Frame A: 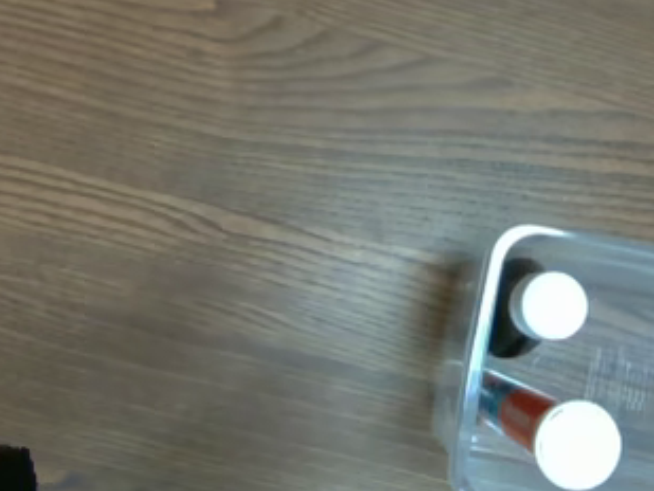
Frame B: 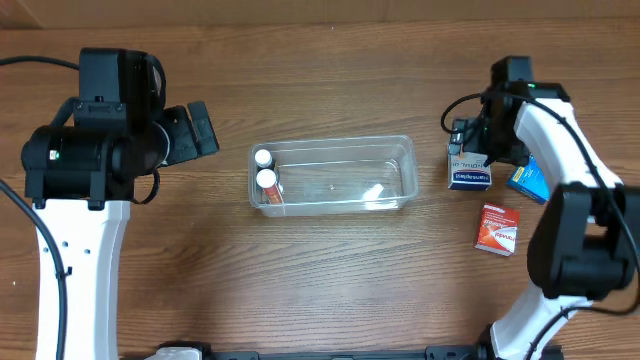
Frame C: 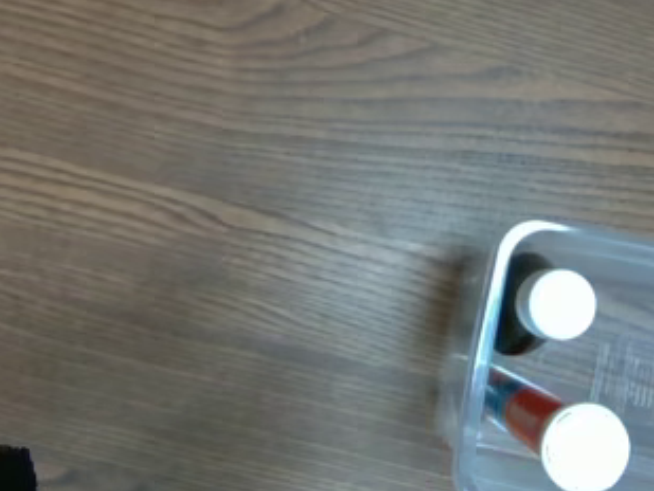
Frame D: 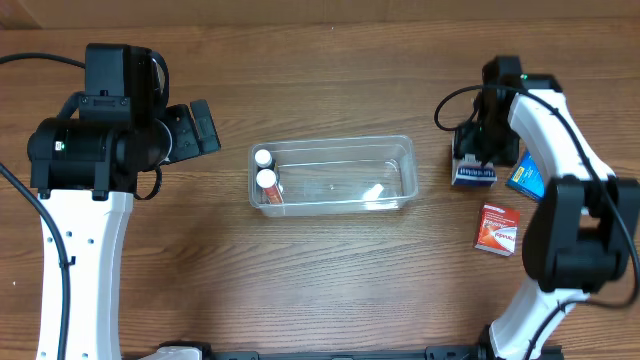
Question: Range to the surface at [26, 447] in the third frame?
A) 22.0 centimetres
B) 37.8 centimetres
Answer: B

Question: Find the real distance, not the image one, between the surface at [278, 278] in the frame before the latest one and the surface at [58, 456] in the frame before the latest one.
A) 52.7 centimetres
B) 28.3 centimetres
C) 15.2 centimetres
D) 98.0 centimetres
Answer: C

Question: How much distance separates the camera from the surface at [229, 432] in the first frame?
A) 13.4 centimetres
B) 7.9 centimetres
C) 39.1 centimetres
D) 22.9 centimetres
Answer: C

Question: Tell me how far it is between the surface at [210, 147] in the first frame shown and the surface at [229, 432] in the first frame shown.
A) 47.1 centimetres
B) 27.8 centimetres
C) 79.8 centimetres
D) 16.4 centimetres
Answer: D

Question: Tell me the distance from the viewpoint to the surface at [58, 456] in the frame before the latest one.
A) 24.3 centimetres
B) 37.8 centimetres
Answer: B

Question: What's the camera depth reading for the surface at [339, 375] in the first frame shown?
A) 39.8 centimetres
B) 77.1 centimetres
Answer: A

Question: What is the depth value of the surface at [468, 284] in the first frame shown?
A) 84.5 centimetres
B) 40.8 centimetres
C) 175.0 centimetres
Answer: B

